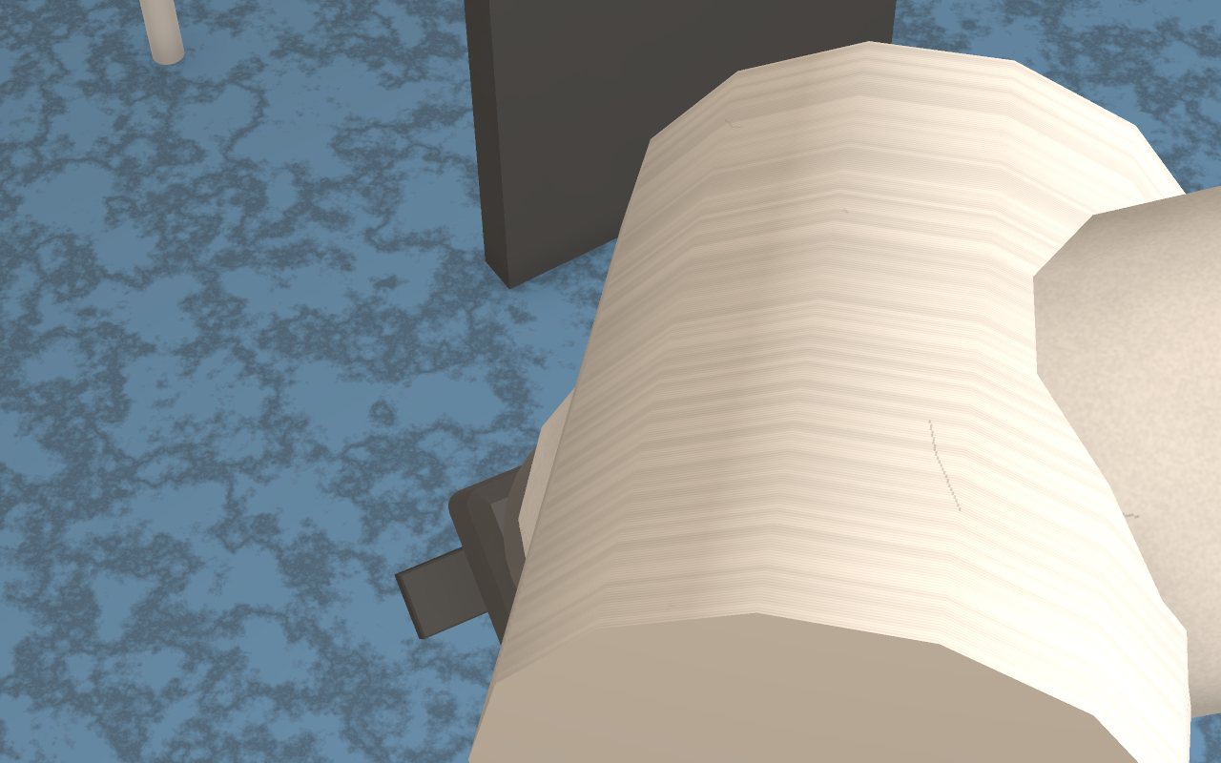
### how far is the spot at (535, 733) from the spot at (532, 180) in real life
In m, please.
Somewhere around 1.31 metres.

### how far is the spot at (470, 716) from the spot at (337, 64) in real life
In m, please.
Somewhere around 0.68 metres.

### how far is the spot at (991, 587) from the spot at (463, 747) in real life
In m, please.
Somewhere around 1.16 metres.

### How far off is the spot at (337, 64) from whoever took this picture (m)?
Depth: 1.86 metres.

